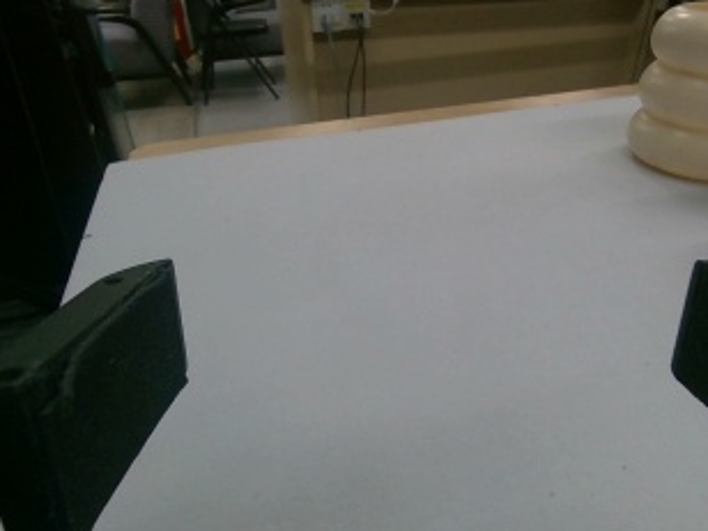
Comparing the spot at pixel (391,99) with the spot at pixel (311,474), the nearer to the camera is the spot at pixel (311,474).
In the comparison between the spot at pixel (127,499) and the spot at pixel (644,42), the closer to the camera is the spot at pixel (127,499).
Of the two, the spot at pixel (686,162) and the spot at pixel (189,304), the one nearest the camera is the spot at pixel (189,304).
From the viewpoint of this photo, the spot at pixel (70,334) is 6.6 centimetres away.
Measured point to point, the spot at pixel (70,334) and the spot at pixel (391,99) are 168.4 centimetres apart.
